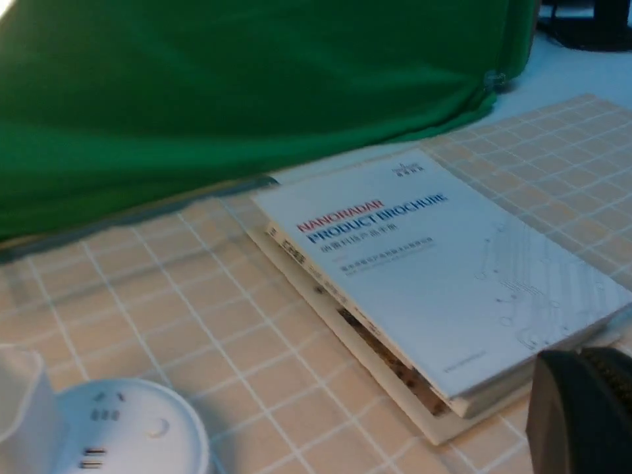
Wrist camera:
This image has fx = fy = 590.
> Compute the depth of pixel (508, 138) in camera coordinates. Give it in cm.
approx. 80.3 cm
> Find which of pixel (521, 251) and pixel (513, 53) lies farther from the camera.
pixel (513, 53)
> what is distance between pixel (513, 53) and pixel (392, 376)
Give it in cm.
approx. 61.8 cm
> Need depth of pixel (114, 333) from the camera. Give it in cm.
approx. 49.4 cm
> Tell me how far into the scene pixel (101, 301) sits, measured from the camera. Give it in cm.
approx. 52.5 cm
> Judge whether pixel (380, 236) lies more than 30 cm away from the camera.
yes
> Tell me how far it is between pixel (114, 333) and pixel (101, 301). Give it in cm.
approx. 4.3 cm
